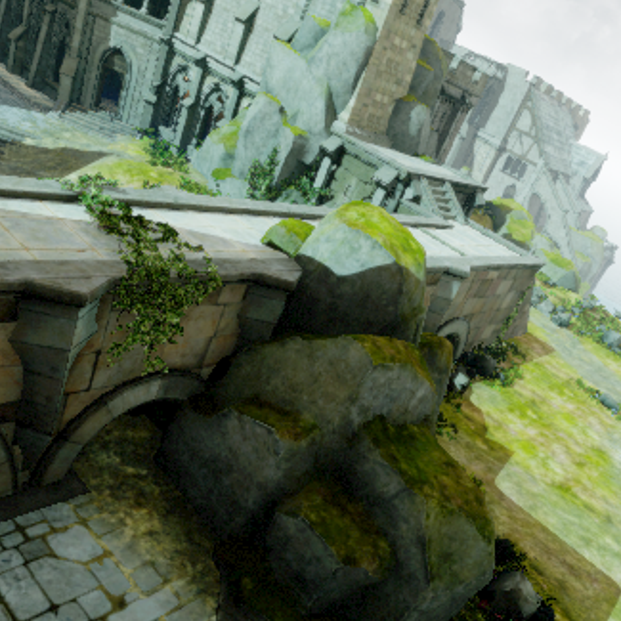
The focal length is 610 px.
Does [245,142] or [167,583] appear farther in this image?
[245,142]

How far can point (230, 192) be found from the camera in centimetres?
3148

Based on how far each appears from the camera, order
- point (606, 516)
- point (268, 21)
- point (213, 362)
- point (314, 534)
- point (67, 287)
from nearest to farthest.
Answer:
point (67, 287) < point (314, 534) < point (213, 362) < point (606, 516) < point (268, 21)

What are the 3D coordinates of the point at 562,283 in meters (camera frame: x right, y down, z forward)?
(17.72, -1.71, 42.32)

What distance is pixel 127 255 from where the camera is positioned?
11390 millimetres

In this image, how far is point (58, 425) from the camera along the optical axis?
11979mm

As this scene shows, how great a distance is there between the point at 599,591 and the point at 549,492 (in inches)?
163

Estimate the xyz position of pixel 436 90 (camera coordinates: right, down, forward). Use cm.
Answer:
(703, -1189, 3460)

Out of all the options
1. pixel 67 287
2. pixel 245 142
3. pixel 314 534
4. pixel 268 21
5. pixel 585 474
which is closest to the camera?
pixel 67 287

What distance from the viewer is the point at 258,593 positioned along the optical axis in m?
11.7

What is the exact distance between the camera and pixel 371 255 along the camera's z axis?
14.2m

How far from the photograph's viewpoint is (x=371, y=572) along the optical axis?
1125cm

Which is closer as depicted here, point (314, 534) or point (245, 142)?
point (314, 534)

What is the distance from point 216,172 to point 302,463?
22.9 m

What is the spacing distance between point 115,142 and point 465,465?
28213mm

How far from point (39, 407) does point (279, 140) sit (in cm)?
2146

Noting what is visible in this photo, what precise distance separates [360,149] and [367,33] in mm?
5039

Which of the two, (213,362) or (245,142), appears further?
(245,142)

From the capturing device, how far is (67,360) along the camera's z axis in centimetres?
1065

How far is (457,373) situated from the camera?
78.2ft

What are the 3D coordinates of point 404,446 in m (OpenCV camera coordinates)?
(2.00, 2.90, 12.61)

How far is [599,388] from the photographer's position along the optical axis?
30.9 metres

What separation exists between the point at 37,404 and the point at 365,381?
614 centimetres
